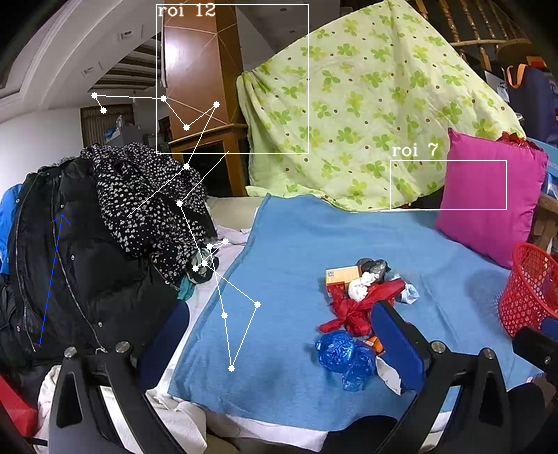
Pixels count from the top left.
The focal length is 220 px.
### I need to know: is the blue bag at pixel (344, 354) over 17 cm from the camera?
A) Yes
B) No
A

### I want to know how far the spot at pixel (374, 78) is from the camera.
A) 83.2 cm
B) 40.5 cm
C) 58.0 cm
A

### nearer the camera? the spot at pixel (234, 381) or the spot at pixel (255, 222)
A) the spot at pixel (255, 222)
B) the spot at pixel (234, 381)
B

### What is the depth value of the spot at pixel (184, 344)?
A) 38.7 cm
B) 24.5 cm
A

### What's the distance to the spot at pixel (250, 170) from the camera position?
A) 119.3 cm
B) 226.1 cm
A

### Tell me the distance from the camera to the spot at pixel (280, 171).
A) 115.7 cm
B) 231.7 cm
A

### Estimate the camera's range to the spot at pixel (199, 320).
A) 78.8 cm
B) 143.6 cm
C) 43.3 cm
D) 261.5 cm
C

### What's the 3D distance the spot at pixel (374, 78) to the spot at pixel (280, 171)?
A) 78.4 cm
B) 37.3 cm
A

